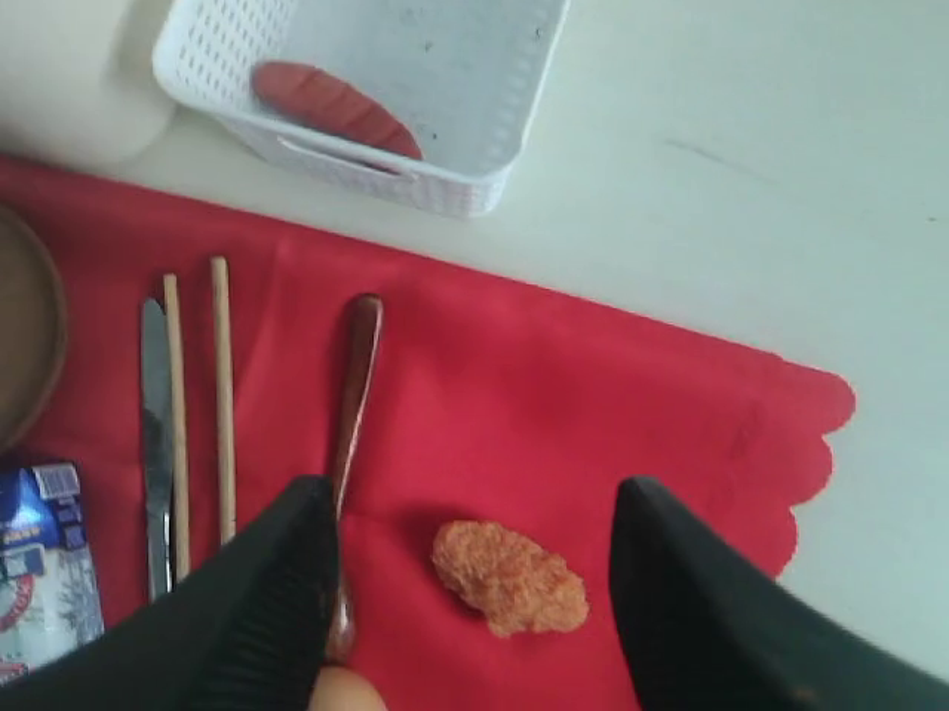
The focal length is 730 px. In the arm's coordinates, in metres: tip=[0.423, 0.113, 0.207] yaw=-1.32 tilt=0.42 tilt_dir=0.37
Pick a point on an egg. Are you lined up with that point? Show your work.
Egg: pixel (341, 689)
Going straight down, the gripper lands at: (489, 430)
Error right in the image ≈ -0.059 m
Error up in the image ≈ -0.104 m
Image right, in the arm's axes = (cos(yaw), sin(yaw)) = (cos(-1.32), sin(-1.32)) = (0.248, -0.969)
Image up, in the arm's axes = (-sin(yaw), cos(yaw)) = (0.969, 0.248)
Move = error right × image right + error up × image up = -0.059 × (0.248, -0.969) + (-0.104) × (0.969, 0.248) = (-0.115, 0.031) m
Target = tip + move = (0.423, 0.113) + (-0.115, 0.031) = (0.308, 0.144) m
Length of the move = √((-0.115)² + 0.031²) = 0.119 m
Lined up (within 0.02 m)? 0.119 ≥ 0.02, so no
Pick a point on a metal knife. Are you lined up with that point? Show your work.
Metal knife: pixel (156, 363)
Going straight down, the gripper lands at: (489, 430)
Error right in the image ≈ -0.158 m
Error up in the image ≈ 0.029 m
Image right, in the arm's axes = (cos(yaw), sin(yaw)) = (cos(-1.32), sin(-1.32)) = (0.248, -0.969)
Image up, in the arm's axes = (-sin(yaw), cos(yaw)) = (0.969, 0.248)
Move = error right × image right + error up × image up = -0.158 × (0.248, -0.969) + 0.029 × (0.969, 0.248) = (-0.011, 0.160) m
Target = tip + move = (0.423, 0.113) + (-0.011, 0.160) = (0.412, 0.273) m
Length of the move = √((-0.011)² + 0.160²) = 0.160 m
Lined up (within 0.02 m)? 0.160 ≥ 0.02, so no
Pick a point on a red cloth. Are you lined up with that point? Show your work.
Red cloth: pixel (522, 399)
Going straight down, the gripper lands at: (489, 430)
Error right in the image ≈ 0.015 m
Error up in the image ≈ 0.016 m
Image right, in the arm's axes = (cos(yaw), sin(yaw)) = (cos(-1.32), sin(-1.32)) = (0.248, -0.969)
Image up, in the arm's axes = (-sin(yaw), cos(yaw)) = (0.969, 0.248)
Move = error right × image right + error up × image up = 0.015 × (0.248, -0.969) + 0.016 × (0.969, 0.248) = (0.019, -0.011) m
Target = tip + move = (0.423, 0.113) + (0.019, -0.011) = (0.442, 0.102) m
Length of the move = √(0.019² + (-0.011)²) = 0.022 m
Lined up (within 0.02 m)? 0.022 ≥ 0.02, so no
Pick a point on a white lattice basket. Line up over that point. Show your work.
White lattice basket: pixel (455, 67)
Going straight down, the gripper lands at: (489, 430)
Error right in the image ≈ -0.020 m
Error up in the image ≈ 0.180 m
Image right, in the arm's axes = (cos(yaw), sin(yaw)) = (cos(-1.32), sin(-1.32)) = (0.248, -0.969)
Image up, in the arm's axes = (-sin(yaw), cos(yaw)) = (0.969, 0.248)
Move = error right × image right + error up × image up = -0.020 × (0.248, -0.969) + 0.180 × (0.969, 0.248) = (0.169, 0.064) m
Target = tip + move = (0.423, 0.113) + (0.169, 0.064) = (0.592, 0.177) m
Length of the move = √(0.169² + 0.064²) = 0.181 m
Lined up already (within 0.02 m)? 0.181 ≥ 0.02, so no
